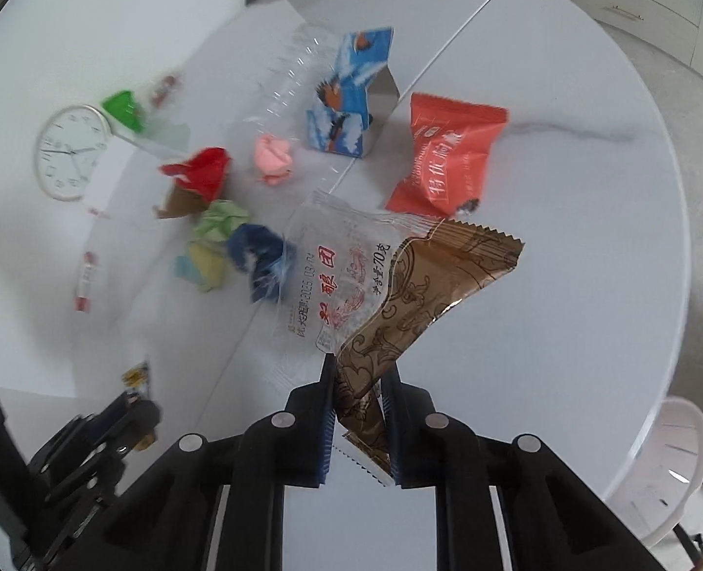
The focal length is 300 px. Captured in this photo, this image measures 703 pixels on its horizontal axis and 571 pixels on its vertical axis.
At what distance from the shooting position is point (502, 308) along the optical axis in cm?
13.2

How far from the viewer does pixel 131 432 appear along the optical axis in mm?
123

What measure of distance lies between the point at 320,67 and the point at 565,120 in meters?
0.24

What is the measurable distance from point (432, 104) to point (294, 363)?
173 millimetres

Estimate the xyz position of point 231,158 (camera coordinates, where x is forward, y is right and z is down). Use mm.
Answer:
(257, -116, -123)

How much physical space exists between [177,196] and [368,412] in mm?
254

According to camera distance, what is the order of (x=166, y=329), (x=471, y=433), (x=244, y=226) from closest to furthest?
(x=471, y=433) < (x=244, y=226) < (x=166, y=329)

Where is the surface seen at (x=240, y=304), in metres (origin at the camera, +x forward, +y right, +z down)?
(0.219, -0.085, 0.014)

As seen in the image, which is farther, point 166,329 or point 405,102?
point 166,329

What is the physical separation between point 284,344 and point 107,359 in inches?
16.59

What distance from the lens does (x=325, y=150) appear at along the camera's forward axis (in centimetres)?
21.0

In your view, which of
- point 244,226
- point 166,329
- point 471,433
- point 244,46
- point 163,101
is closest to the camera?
point 471,433

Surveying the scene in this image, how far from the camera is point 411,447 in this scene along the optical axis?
6.8cm

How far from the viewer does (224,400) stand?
0.683 ft

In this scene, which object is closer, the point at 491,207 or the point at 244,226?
the point at 491,207

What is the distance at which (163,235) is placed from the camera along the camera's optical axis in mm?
323

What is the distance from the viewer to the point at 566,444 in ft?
0.33

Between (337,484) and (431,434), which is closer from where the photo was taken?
(431,434)

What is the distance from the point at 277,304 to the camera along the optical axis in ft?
0.64

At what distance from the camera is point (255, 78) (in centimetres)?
31.6

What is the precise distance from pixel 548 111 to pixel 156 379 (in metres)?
0.42

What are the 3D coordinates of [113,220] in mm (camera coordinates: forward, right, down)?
(507, -530, -146)

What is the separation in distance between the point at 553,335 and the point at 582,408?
39 mm
